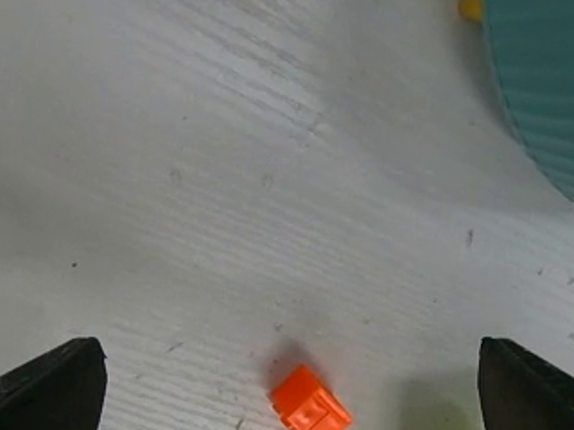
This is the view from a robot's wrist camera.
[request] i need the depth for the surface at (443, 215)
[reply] 207 mm
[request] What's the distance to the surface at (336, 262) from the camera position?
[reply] 199 mm
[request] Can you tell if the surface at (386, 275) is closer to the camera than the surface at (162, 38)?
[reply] nope
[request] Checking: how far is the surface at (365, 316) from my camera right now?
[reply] 205 mm
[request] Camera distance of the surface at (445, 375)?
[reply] 218 mm
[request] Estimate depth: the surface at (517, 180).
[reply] 212 mm
